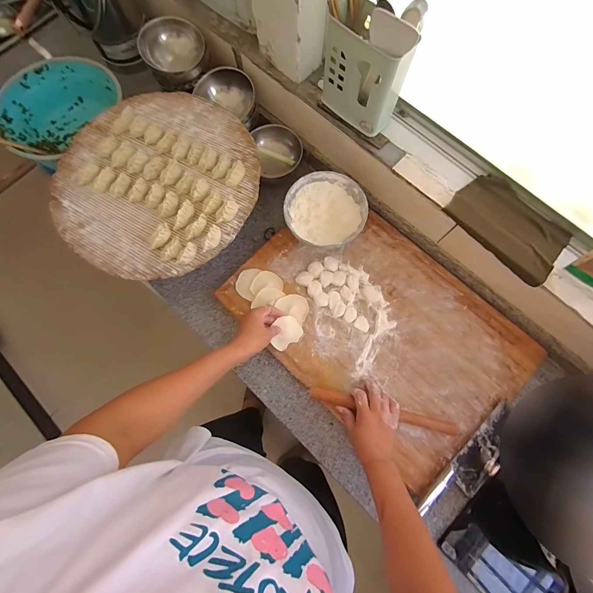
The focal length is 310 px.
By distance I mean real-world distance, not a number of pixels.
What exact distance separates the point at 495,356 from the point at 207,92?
842mm

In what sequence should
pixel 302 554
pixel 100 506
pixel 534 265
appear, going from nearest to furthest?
pixel 100 506, pixel 302 554, pixel 534 265

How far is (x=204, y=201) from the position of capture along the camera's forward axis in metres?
0.607

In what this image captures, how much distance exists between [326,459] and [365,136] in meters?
0.636

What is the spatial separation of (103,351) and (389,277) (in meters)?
1.488

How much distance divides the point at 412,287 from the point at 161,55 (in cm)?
74.4

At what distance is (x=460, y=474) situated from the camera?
561mm

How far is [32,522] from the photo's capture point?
0.204 meters

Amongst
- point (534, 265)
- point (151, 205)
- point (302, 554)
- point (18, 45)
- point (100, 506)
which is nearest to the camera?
point (100, 506)

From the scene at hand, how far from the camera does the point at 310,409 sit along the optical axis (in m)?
0.627

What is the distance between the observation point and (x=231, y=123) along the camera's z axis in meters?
0.660

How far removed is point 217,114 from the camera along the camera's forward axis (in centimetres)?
66.3

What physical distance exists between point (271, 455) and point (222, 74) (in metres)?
1.322

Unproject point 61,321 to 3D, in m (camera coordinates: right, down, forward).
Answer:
(-1.217, 0.131, 1.590)

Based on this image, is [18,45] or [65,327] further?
[65,327]

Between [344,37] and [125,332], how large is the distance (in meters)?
1.542

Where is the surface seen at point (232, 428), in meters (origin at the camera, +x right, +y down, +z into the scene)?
(-0.252, 0.521, 1.210)

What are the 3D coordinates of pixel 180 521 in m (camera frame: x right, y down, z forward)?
(-0.102, 0.197, 0.267)

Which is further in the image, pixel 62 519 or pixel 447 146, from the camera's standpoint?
pixel 447 146

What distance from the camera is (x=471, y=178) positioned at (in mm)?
576

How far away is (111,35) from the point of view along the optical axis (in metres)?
0.756

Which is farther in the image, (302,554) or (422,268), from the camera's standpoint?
(422,268)

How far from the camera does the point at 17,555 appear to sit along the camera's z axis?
7.48 inches
